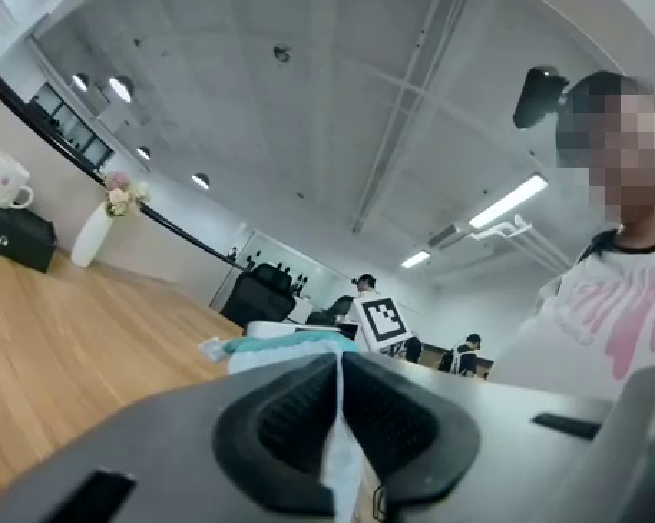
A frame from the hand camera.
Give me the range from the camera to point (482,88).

4.7 ft.

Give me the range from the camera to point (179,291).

3.1 ft.

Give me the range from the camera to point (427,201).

11.1 ft.

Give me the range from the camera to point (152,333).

1.5 ft.

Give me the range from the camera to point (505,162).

6.6 ft.

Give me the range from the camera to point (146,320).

1.6 ft.

